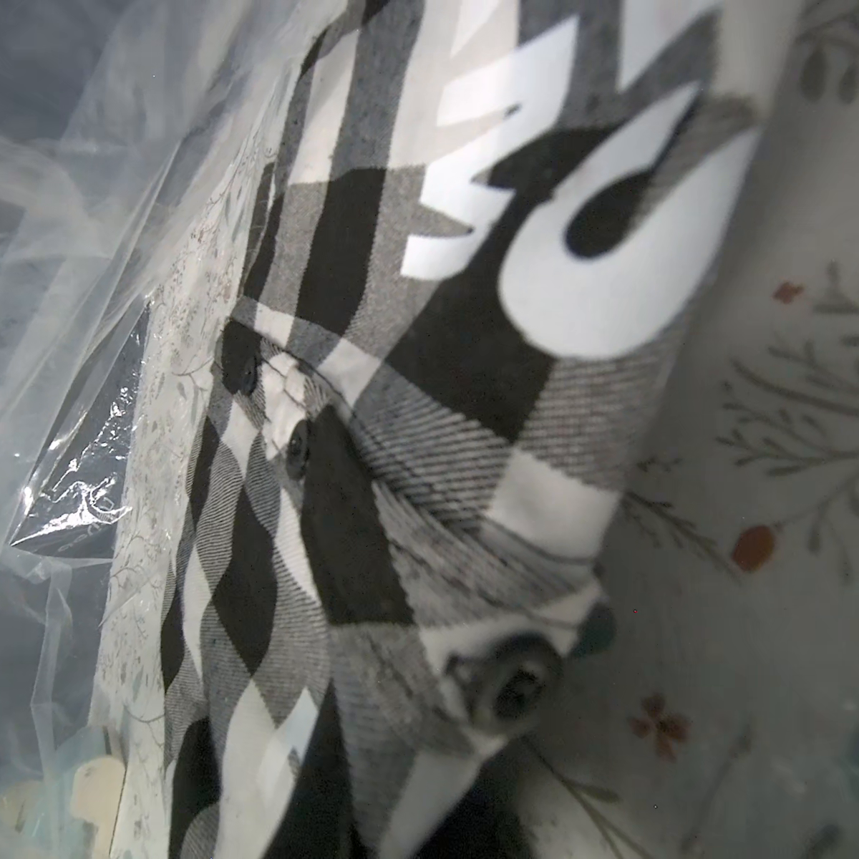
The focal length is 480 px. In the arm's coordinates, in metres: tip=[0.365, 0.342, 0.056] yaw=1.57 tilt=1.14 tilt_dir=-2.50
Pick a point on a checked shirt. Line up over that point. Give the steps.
Checked shirt: at (384, 447)
Where the gripper would land: (512, 680)
Gap right in the picture ≈ 0.015 m (measured parallel to the ground, though from here the point appears left of the landing spot)
Gap up in the picture ≈ 0.042 m
Picture right, in the arm's axes = (cos(yaw), sin(yaw)) = (cos(1.57), sin(1.57)) = (0.001, 1.000)
Picture up, in the arm's axes = (-sin(yaw), cos(yaw)) = (-1.000, 0.001)
Move = gap right × picture right + gap up × picture up = 0.015 × (0.001, 1.000) + 0.042 × (-1.000, 0.001) = (-0.042, 0.015) m
Target = tip + move = (0.365, 0.342) + (-0.042, 0.015) = (0.323, 0.357) m
Distance to move = √((-0.042)² + 0.015²) = 0.045 m
Lined up already (within 0.02 m)? 0.045 ≥ 0.02, so no
